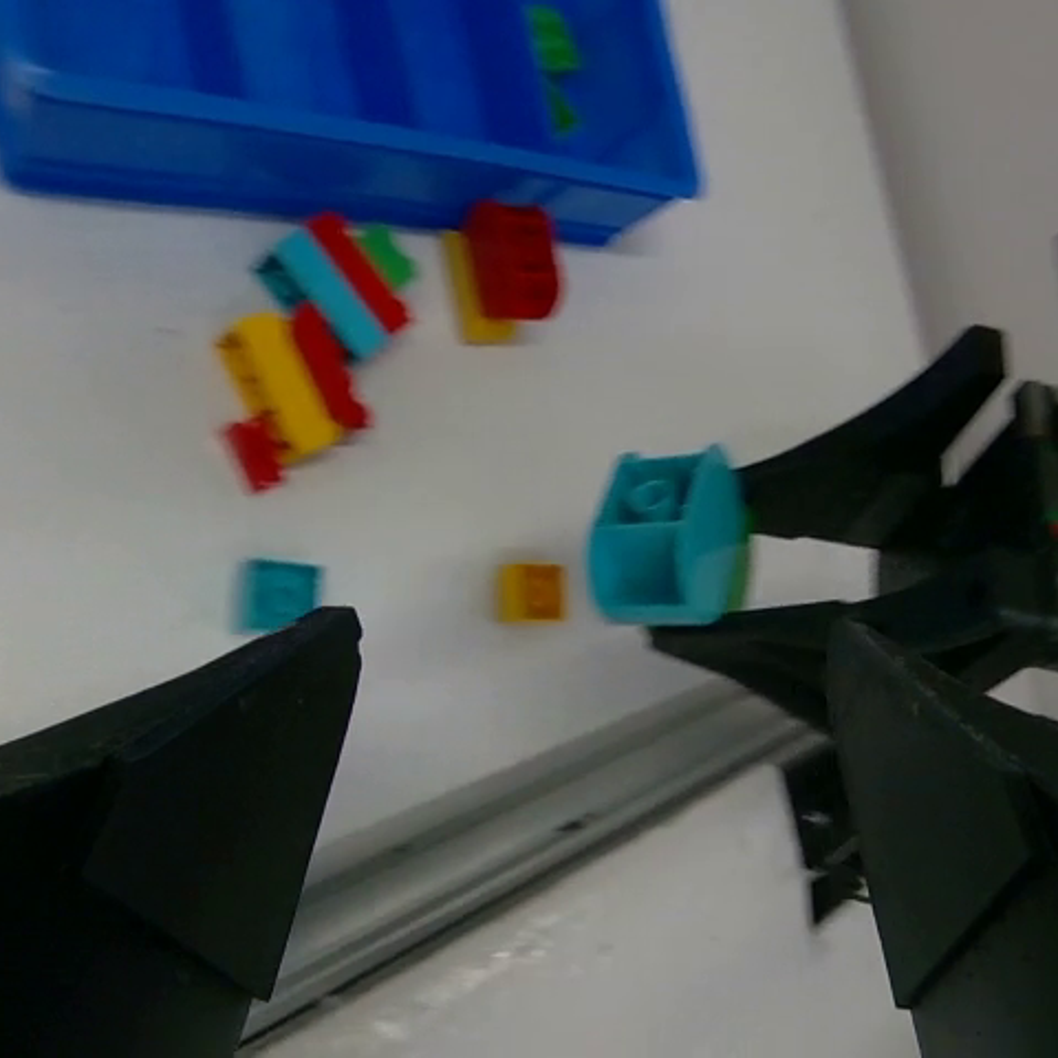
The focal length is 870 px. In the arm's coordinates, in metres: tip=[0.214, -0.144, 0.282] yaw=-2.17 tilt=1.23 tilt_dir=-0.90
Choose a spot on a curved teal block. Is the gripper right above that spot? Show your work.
Curved teal block: at (668, 530)
Spot straight below the gripper: (182, 698)
Error right in the picture ≈ 0.077 m
Error up in the picture ≈ 0.043 m
Picture right, in the arm's axes = (cos(yaw), sin(yaw)) = (cos(-2.17), sin(-2.17)) = (-0.564, -0.826)
Picture up, in the arm's axes = (-sin(yaw), cos(yaw)) = (0.826, -0.564)
Move = error right × picture right + error up × picture up = 0.077 × (-0.564, -0.826) + 0.043 × (0.826, -0.564) = (-0.008, -0.088) m
Target = tip + move = (0.214, -0.144) + (-0.008, -0.088) = (0.206, -0.232) m
Distance to move = √((-0.008)² + (-0.088)²) = 0.088 m
Lined up (within 0.02 m)? 0.088 ≥ 0.02, so no
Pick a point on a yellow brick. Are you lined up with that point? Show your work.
Yellow brick: at (530, 585)
Spot straight below the gripper: (182, 698)
Error right in the picture ≈ 0.161 m
Error up in the picture ≈ 0.065 m
Picture right, in the arm's axes = (cos(yaw), sin(yaw)) = (cos(-2.17), sin(-2.17)) = (-0.564, -0.826)
Picture up, in the arm's axes = (-sin(yaw), cos(yaw)) = (0.826, -0.564)
Move = error right × picture right + error up × picture up = 0.161 × (-0.564, -0.826) + 0.065 × (0.826, -0.564) = (-0.037, -0.170) m
Target = tip + move = (0.214, -0.144) + (-0.037, -0.170) = (0.177, -0.314) m
Distance to move = √((-0.037)² + (-0.170)²) = 0.174 m
Lined up (within 0.02 m)? 0.174 ≥ 0.02, so no
